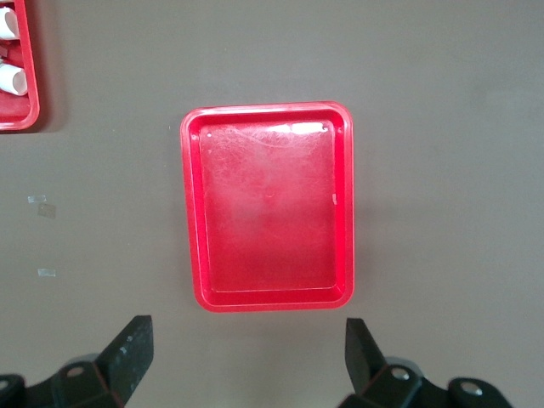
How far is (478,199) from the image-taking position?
0.539m

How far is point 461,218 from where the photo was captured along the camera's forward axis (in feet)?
1.788

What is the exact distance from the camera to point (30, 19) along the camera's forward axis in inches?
20.15

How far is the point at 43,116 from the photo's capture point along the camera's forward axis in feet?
1.755

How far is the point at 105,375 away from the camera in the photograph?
0.367 feet

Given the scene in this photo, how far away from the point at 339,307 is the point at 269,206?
0.712ft

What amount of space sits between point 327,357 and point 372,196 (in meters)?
0.299

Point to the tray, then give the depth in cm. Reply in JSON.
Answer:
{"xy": [268, 213], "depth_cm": 55.0}

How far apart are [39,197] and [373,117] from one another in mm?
574

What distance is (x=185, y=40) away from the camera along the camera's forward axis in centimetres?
51.2

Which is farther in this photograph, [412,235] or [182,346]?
[182,346]

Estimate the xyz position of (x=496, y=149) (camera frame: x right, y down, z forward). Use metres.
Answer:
(0.360, -0.091, 0.526)

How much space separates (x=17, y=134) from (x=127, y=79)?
0.210 m

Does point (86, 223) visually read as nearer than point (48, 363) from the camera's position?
Yes

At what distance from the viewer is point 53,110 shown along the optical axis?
533 millimetres

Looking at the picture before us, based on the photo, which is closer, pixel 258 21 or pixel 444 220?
pixel 258 21

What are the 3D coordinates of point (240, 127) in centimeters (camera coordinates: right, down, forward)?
(-5.3, -12.6, 53.0)

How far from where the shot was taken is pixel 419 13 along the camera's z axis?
1.634 feet
